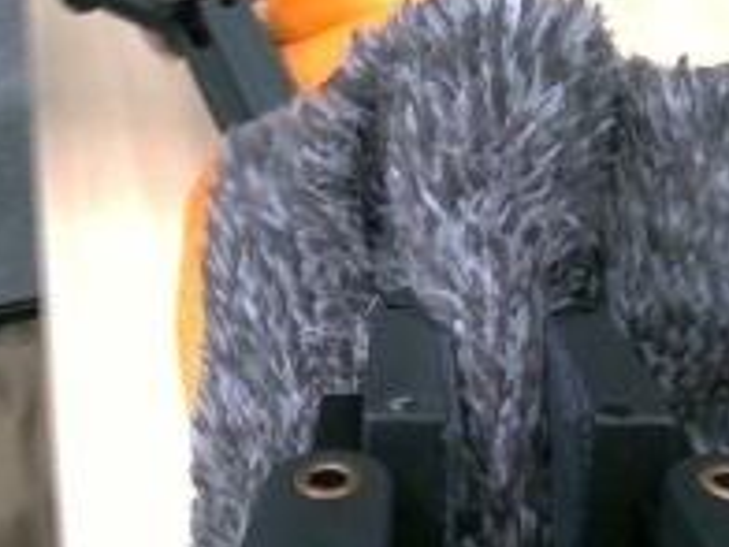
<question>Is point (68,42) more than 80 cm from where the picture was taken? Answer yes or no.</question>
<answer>no</answer>
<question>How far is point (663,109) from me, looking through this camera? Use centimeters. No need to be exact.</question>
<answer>9 cm</answer>
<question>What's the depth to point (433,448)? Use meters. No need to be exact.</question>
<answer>0.07 m</answer>
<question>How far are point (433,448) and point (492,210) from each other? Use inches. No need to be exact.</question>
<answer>1 in</answer>
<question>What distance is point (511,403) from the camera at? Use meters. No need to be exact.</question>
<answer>0.08 m</answer>
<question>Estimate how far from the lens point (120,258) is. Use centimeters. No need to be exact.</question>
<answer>28 cm</answer>
